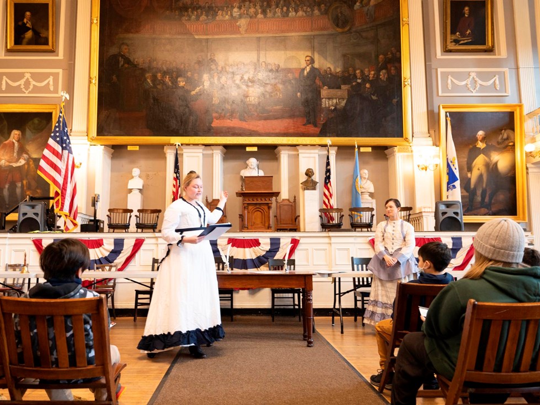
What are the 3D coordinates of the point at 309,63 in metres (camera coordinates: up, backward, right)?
(3.66, -12.45, 1.04)

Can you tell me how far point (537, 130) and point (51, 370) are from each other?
12.8 metres

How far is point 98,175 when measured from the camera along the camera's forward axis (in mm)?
11723

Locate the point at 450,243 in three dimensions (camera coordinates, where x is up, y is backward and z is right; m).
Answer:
(-0.72, -8.38, 3.14)

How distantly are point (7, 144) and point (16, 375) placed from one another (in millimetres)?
11348

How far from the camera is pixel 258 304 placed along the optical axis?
7.74m

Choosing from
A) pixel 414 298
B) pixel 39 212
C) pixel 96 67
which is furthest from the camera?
pixel 96 67

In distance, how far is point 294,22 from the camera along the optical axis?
12619mm

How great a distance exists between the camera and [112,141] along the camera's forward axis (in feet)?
38.5

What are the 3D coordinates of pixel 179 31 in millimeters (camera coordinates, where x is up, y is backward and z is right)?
(4539, -12335, -2422)

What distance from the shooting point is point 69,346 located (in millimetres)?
2164

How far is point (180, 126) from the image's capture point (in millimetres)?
12013

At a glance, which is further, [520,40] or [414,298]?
[520,40]

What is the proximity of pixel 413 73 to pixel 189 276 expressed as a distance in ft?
34.1

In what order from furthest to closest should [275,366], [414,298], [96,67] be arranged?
[96,67], [275,366], [414,298]

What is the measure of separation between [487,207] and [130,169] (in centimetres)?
934

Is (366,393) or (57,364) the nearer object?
(57,364)

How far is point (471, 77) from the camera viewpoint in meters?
12.8

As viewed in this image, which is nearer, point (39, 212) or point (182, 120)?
point (39, 212)

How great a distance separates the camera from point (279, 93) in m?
12.4

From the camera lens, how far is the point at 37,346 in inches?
86.1

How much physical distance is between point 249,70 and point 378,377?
10237 millimetres

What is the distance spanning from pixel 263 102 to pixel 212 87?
1392 millimetres
